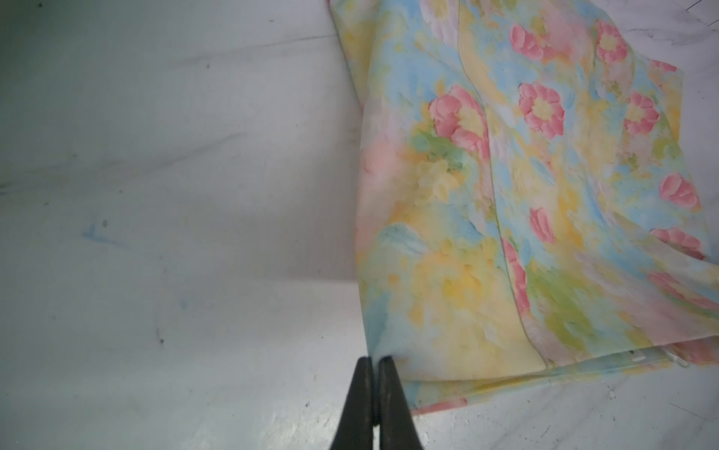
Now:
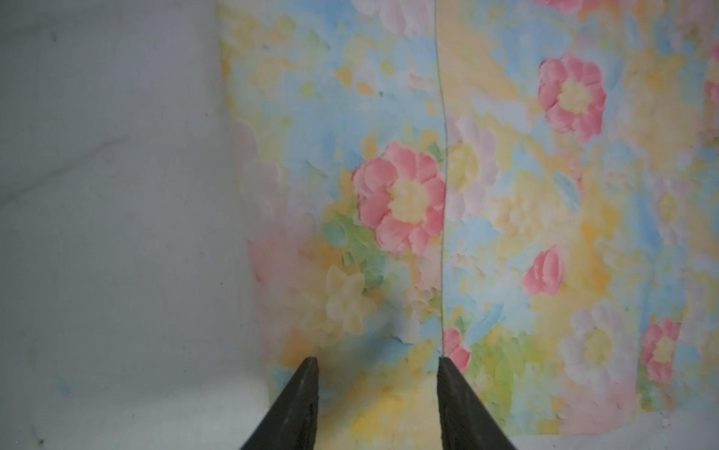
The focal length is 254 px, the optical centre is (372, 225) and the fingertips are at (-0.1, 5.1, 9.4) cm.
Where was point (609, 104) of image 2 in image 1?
[567, 118]
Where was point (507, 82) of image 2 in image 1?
[498, 92]
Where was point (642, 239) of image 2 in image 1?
[595, 216]
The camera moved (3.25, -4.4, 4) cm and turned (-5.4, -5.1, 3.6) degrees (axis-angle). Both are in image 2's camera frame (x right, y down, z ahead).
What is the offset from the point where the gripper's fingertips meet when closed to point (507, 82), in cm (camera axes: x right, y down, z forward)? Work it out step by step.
In image 1: (498, 92)
Lens distortion: small, but non-square pixels can throw off triangulation
Depth by eye: about 13.2 cm
Right of the camera: about 7.0 cm
Down from the camera: about -7.0 cm
From the fingertips = (right, down, depth) - fingertips = (7.0, -7.0, 13.2) - (-0.1, 5.1, 9.4) = (7.1, -12.1, 3.8) cm
Between the fingers? no
